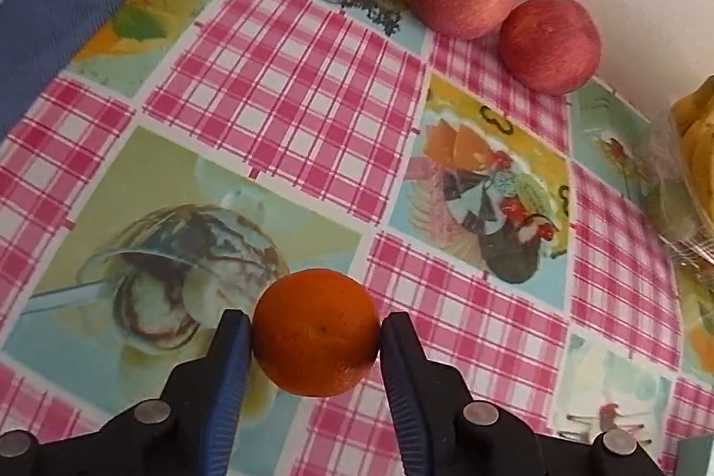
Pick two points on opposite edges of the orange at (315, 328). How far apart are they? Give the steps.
True size ≈ 3.4 cm
Edge pixels: (315, 268), (315, 396)
Apparent size = 396 − 268 = 128 px
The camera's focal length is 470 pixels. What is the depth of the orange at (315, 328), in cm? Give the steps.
Depth = focal length × true size / apparent size = 470 × 3.4 / 128 = 12.5 cm
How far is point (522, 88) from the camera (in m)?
0.311
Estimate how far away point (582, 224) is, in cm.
25.9
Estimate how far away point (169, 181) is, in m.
0.194
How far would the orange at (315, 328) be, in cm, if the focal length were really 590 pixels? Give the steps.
Depth = focal length × true size / apparent size = 590 × 3.4 / 128 = 15.7 cm
